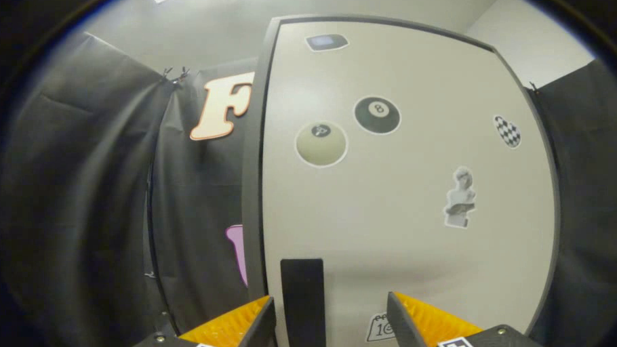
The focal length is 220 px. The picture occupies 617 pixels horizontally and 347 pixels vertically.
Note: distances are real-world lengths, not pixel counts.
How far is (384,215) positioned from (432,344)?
10.2 centimetres

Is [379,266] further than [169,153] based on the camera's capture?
No

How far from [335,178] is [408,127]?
0.250ft

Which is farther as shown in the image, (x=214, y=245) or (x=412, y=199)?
(x=214, y=245)

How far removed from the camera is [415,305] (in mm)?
98

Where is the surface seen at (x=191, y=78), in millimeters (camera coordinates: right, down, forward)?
(-386, -376, 595)

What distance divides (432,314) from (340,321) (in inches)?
2.84

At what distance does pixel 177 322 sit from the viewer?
40.2 cm

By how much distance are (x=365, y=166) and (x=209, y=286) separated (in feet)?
1.667

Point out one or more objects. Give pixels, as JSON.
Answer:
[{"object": "dark upright handle strip", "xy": [303, 316]}]

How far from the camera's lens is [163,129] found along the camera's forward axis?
0.542 meters

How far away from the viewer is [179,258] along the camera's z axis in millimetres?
449

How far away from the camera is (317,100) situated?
0.552 ft

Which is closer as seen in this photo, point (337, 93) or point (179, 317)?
point (337, 93)

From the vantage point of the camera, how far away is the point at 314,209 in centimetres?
14.7

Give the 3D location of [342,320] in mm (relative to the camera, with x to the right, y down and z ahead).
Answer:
(22, 121, 125)

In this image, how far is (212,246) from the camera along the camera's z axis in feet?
1.517

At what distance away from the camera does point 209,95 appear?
561 millimetres
